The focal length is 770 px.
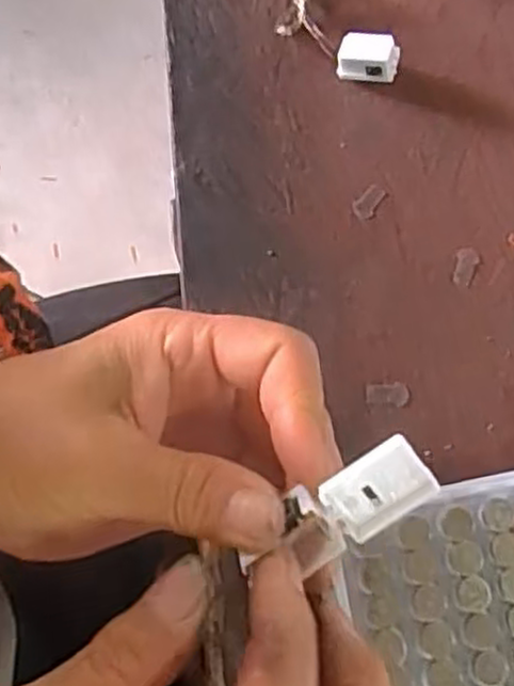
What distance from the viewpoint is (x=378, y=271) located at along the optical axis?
34.2 centimetres

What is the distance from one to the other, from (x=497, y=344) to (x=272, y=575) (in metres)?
0.171

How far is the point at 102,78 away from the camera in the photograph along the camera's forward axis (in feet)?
3.830

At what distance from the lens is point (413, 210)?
348 mm

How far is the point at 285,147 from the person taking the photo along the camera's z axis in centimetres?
35.4

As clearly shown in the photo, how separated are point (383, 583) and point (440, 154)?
7.50 inches

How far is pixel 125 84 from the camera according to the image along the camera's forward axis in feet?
3.801

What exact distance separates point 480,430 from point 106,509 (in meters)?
0.169

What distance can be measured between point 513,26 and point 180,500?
29.2 centimetres

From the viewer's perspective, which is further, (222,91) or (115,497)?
(222,91)

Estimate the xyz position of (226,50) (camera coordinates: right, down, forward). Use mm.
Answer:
(-15, -143, 366)

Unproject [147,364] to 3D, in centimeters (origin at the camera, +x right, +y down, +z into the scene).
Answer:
(-3.2, 0.5, 23.4)

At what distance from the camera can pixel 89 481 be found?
218mm

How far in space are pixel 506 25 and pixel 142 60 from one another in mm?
885

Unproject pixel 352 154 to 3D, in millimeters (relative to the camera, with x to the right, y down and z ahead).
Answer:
(45, -89, 354)

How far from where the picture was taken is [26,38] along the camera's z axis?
47.30 inches

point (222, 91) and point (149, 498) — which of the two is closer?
point (149, 498)

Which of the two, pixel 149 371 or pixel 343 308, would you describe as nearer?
pixel 149 371

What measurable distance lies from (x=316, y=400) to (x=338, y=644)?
62 millimetres

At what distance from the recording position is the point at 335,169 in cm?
35.3

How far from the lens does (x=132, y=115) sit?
1150 millimetres
